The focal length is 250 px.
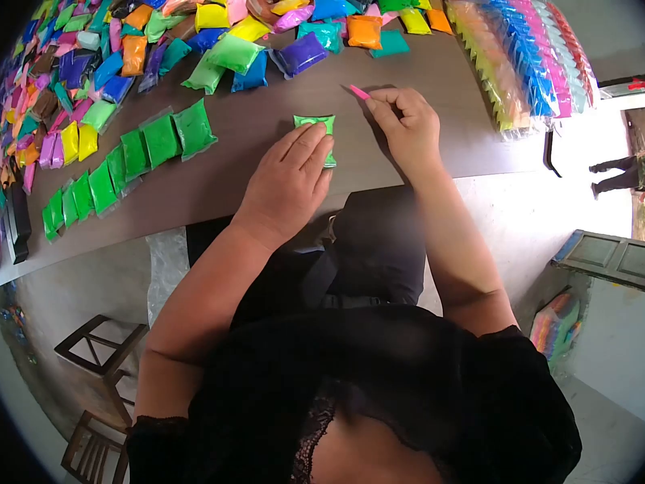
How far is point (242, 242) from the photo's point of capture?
0.260m

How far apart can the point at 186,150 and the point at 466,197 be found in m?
1.161

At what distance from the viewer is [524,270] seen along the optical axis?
1.150m

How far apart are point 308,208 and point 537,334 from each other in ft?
6.529

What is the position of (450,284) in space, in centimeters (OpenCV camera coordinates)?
(16.9, 5.8, 29.5)

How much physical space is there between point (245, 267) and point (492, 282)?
309 mm

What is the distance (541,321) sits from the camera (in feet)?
3.823

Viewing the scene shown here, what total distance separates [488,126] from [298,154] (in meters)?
0.341

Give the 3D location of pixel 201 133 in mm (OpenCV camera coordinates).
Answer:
(-153, -132, 260)

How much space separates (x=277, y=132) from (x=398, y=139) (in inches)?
5.88

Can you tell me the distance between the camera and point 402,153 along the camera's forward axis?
271 millimetres

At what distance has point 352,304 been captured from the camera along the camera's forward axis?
1.005ft

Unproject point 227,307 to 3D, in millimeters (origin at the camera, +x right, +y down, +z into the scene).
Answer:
(-106, 73, 255)

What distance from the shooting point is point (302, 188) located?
0.830ft

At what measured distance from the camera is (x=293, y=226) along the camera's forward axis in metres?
0.271

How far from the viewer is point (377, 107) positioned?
0.869 feet

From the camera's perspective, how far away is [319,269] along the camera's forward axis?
1.040 feet
